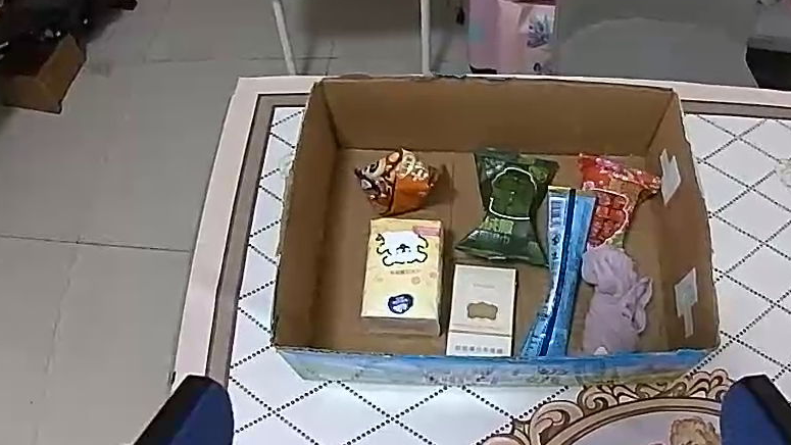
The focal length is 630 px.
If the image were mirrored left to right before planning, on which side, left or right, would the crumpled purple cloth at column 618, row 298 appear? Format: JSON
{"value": "left"}

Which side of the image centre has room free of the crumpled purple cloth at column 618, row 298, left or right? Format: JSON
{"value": "left"}

